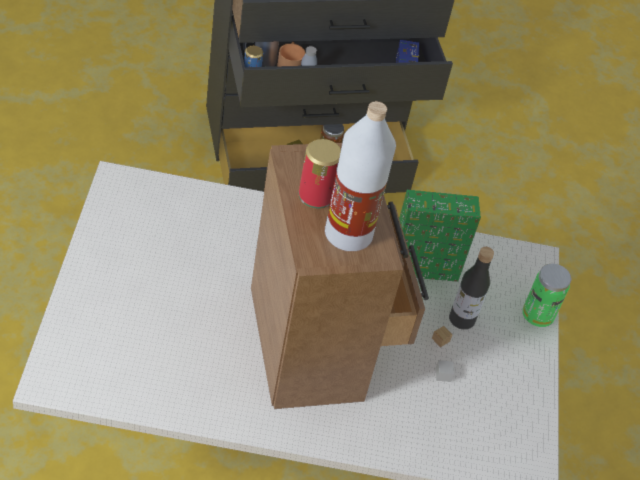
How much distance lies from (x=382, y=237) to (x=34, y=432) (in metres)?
1.531

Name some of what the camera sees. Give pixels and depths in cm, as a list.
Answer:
- jar (546, 295): 254.4 cm
- can (319, 173): 210.8 cm

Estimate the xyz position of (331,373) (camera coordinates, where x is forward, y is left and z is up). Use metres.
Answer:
(2.338, -0.023, -0.263)

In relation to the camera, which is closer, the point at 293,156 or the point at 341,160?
the point at 341,160

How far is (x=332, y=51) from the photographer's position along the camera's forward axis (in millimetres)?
3737

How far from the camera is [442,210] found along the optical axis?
251.5 centimetres

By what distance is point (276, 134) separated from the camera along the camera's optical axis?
4.101 metres

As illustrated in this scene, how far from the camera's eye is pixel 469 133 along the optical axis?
4.283m

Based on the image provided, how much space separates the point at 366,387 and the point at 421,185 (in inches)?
69.60

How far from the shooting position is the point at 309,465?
3321 mm

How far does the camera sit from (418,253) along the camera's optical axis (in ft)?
8.560

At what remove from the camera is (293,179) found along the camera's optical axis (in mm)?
2224

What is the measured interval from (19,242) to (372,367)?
1719 millimetres

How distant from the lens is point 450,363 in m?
2.496

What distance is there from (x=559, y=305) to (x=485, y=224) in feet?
4.725

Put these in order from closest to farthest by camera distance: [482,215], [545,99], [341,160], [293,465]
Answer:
[341,160], [293,465], [482,215], [545,99]

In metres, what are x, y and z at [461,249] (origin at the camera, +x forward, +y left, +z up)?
(2.597, -0.310, -0.021)
